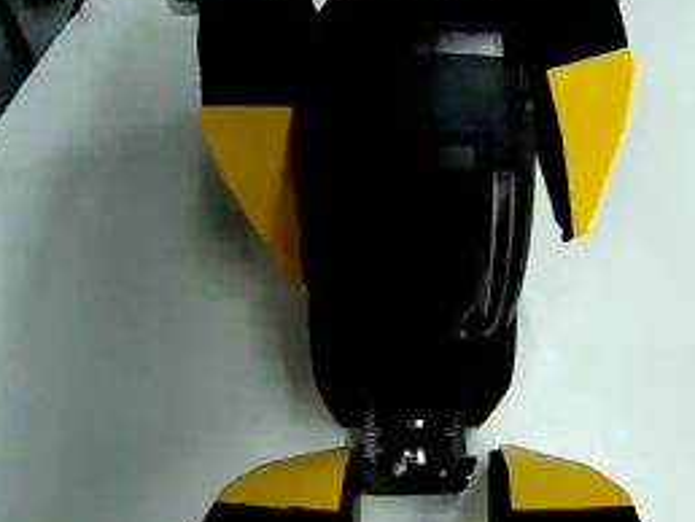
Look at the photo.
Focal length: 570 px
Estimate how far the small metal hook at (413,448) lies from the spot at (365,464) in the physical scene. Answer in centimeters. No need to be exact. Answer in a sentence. Going straight from the spot at (365,464) to the small metal hook at (413,448) covers 1 cm.
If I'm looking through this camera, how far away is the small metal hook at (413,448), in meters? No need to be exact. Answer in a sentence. From the lens, the small metal hook at (413,448) is about 0.12 m away.
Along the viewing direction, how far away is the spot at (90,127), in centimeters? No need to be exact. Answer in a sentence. Measured from the camera, the spot at (90,127) is 23 cm away.
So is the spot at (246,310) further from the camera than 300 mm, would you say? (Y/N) N.
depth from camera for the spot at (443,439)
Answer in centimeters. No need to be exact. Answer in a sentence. The camera sees the spot at (443,439) at a depth of 12 cm.
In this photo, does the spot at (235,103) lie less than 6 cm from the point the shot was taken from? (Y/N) N.
